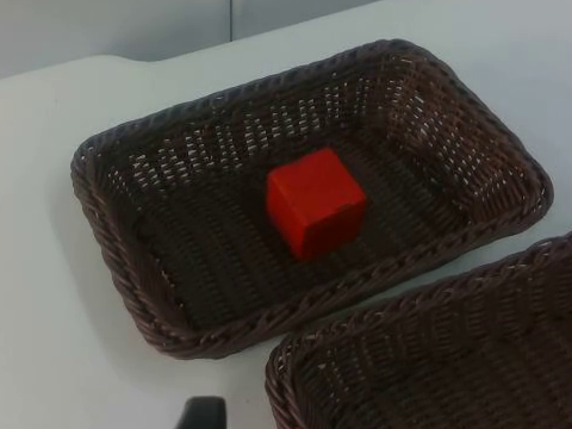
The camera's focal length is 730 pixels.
Am I right that the red cube is wider than 6 inches? -> No.
The red cube is how far from the camera? A rough figure will do. Spell it out. -> Nineteen inches.
